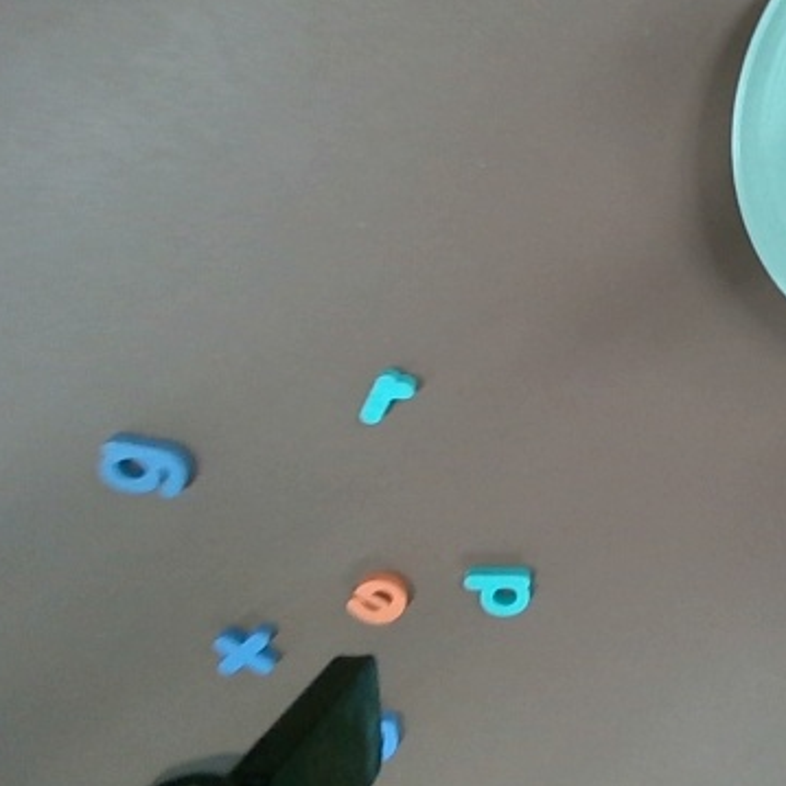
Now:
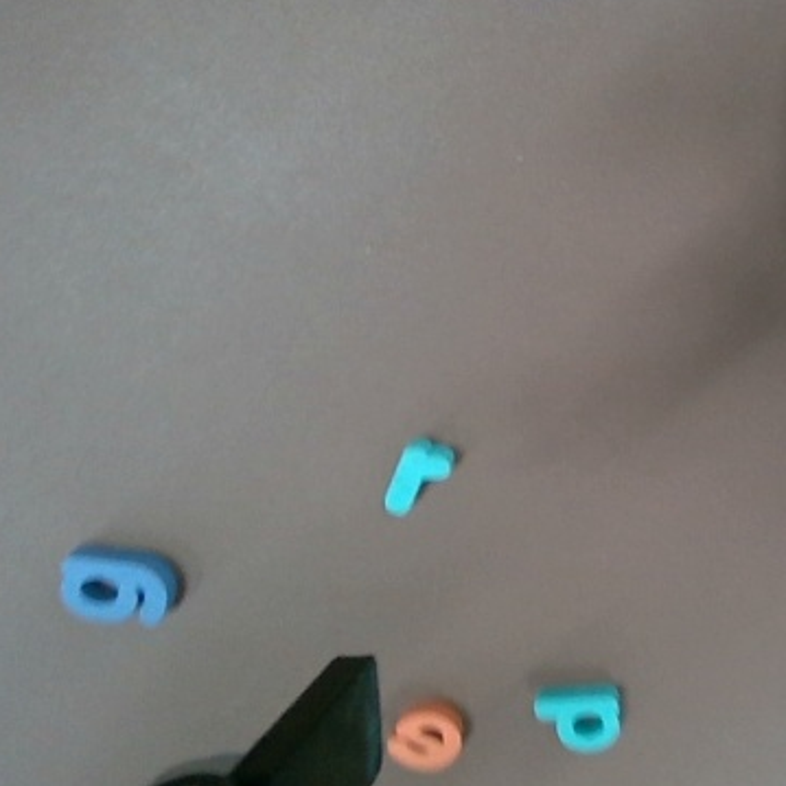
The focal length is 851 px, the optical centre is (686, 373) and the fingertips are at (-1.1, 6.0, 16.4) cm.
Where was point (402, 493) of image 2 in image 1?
[374, 409]
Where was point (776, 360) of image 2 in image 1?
[664, 327]
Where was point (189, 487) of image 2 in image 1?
[207, 392]
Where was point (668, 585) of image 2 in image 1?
[574, 492]
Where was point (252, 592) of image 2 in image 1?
[252, 477]
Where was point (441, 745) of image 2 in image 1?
[389, 605]
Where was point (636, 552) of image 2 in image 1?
[550, 466]
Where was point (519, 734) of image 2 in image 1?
[451, 600]
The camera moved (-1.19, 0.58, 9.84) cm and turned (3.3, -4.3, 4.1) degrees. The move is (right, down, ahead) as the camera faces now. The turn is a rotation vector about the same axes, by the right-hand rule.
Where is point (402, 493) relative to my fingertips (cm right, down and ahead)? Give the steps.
Same point in image 1: (374, 409)
Lens distortion: small
With the camera's turn undone = (374, 409) rotated by (-3.3, 4.3, -4.1) degrees = (448, 476)
Shift in x = 448 − 402 = 46 px
Pixels from centre = 448 − 686 = -238 px
Depth = (focal length × move right − pixels from centre × move ahead) ÷ shift = (851 × (-1.19) − (-238) × 9.84) ÷ 46 = (-1012.69 − (-2341.92)) ÷ 46 = 1329.23 ÷ 46 = 28.9 cm
Right of the camera = (x − centre x) × depth ÷ focal length = (402 − 686) × 28.9 ÷ 851 = -9.6 cm
Down from the camera = (y − centre y) × depth ÷ focal length = (493 − 373) × 28.9 ÷ 851 = 4.1 cm
From the fingertips = (right, down, depth) − fingertips = (-9.6, 4.1, 28.9) − (-1.1, 6.0, 16.4) = (-8.5, -1.9, 12.5) cm
Between the fingers? no
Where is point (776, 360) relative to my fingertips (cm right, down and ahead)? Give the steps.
Same point in image 1: (664, 327)
Lens distortion: small
With the camera's turn undone = (664, 327) rotated by (-3.3, 4.3, -4.1) degrees = (726, 375)
Shift in x = 726 − 776 = -50 px
Pixels from centre = 726 − 686 = 40 px
Depth = (focal length × move right − pixels from centre × move ahead) ÷ shift = (851 × (-1.19) − 40 × 9.84) ÷ (-50) = (-1012.69 − 393.6) ÷ (-50) = -1406.29 ÷ (-50) = 28.1 cm
Right of the camera = (x − centre x) × depth ÷ focal length = (776 − 686) × 28.1 ÷ 851 = 3.0 cm
Down from the camera = (y − centre y) × depth ÷ focal length = (360 − 373) × 28.1 ÷ 851 = -0.4 cm
From the fingertips = (right, down, depth) − fingertips = (3.0, -0.4, 28.1) − (-1.1, 6.0, 16.4) = (4.1, -6.4, 11.7) cm
Between the fingers? no
